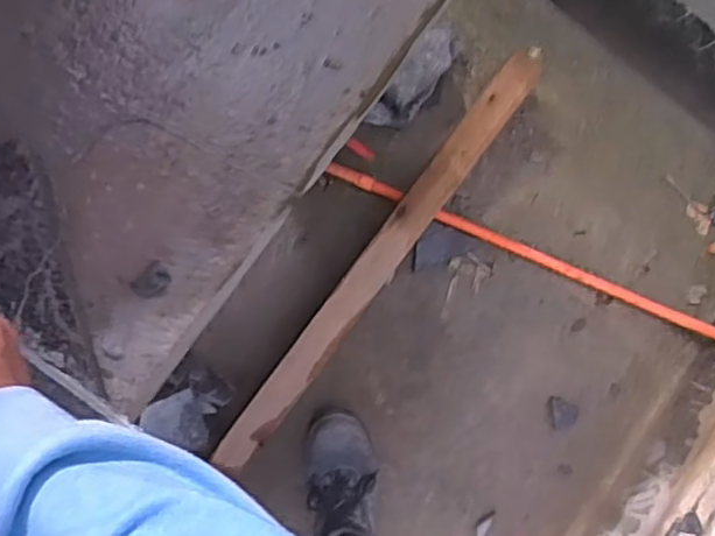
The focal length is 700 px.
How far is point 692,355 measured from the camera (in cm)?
127.5

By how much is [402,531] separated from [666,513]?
1.396 ft

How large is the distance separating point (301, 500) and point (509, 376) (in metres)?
0.423

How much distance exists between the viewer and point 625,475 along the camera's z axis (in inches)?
48.31

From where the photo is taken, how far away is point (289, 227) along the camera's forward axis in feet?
4.034

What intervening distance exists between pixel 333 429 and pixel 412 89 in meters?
0.592

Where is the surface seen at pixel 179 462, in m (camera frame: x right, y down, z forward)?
(-0.084, 0.092, 0.332)

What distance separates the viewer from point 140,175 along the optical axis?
49.5 cm

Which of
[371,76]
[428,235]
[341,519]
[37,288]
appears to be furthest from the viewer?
[428,235]

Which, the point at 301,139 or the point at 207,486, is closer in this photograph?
the point at 207,486

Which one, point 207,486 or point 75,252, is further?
point 75,252

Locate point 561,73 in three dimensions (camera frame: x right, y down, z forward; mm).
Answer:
(378, -359, 1288)

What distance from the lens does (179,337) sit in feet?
1.607

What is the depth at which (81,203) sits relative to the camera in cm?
49.0

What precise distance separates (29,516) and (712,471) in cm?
103.8

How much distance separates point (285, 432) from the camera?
118.7 centimetres

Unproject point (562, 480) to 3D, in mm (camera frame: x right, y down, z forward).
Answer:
(367, 381, 1245)

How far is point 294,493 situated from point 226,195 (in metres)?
0.796

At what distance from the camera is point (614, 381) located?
127.1cm

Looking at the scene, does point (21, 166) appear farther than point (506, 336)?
No

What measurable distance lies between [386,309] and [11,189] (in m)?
0.818

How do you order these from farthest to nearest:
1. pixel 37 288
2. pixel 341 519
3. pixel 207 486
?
1. pixel 341 519
2. pixel 37 288
3. pixel 207 486

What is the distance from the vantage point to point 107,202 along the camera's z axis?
49.2cm
